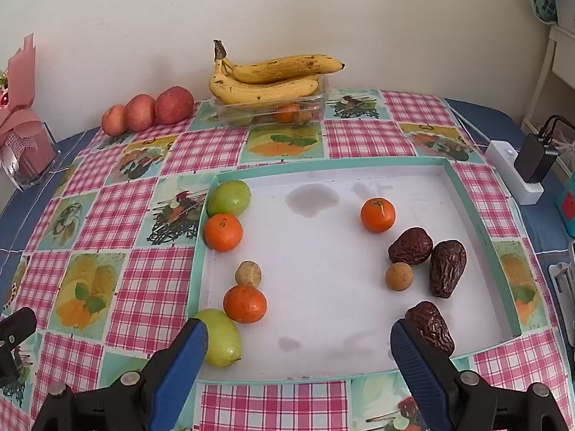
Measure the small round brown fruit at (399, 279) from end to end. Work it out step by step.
True size ≈ 2.6 cm
Edge pixels: (399, 262), (399, 291)
Size in pixels = 291 - 262 = 29 px
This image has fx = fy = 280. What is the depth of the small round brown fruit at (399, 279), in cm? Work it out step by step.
Distance from the camera = focal length × true size / size in pixels = 280 × 2.6 / 29 = 25.1 cm
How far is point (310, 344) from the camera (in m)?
0.23
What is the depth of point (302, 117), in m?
0.39
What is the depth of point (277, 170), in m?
0.31
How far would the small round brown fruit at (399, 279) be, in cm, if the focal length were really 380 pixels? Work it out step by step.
Distance from the camera = focal length × true size / size in pixels = 380 × 2.6 / 29 = 34.1 cm
